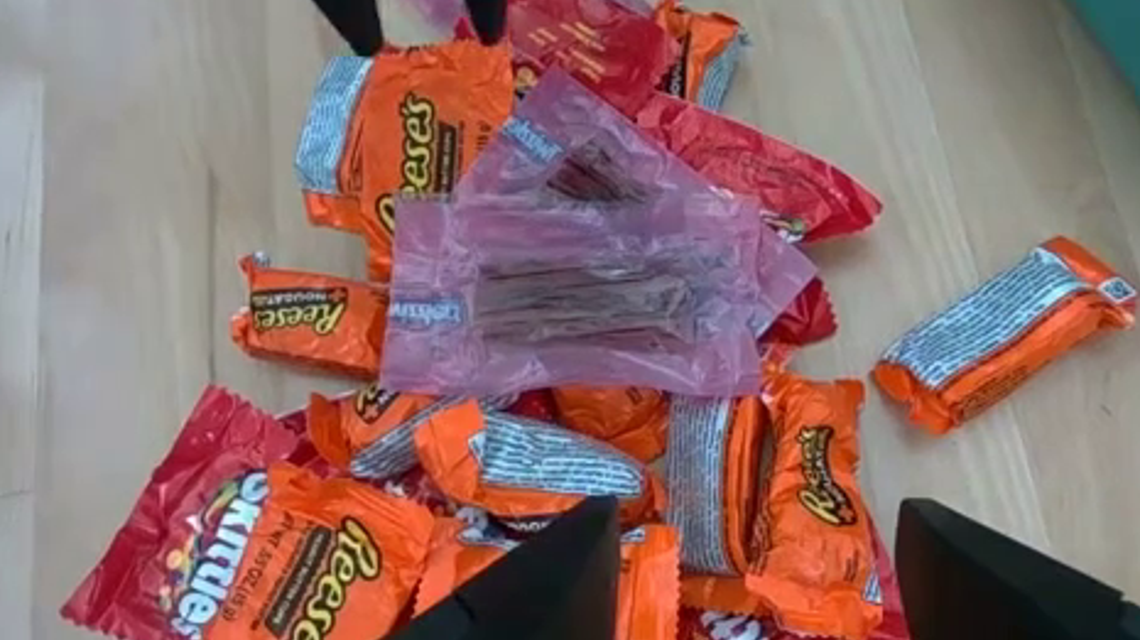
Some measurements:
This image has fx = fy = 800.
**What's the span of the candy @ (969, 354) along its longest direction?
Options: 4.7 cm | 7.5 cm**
7.5 cm

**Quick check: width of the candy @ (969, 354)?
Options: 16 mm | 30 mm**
30 mm

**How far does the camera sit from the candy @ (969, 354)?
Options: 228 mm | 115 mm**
228 mm

